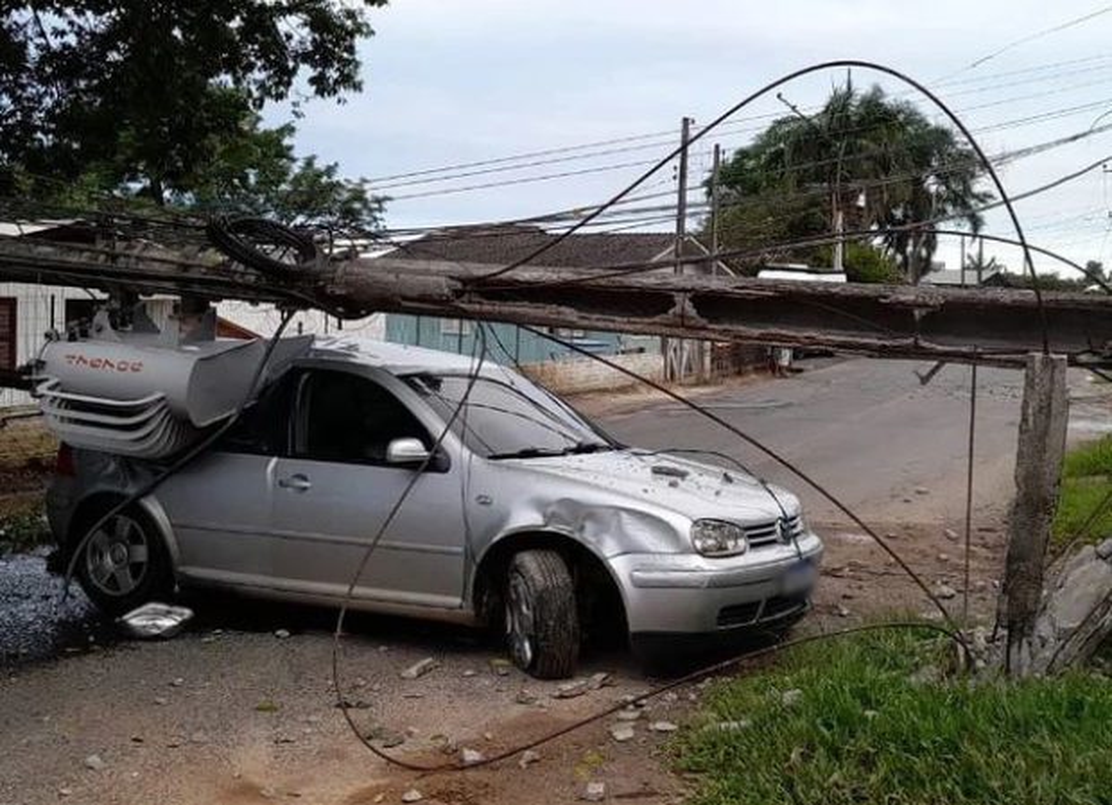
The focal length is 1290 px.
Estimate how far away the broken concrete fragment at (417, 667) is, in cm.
664.8
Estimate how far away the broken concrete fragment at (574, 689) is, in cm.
624.6
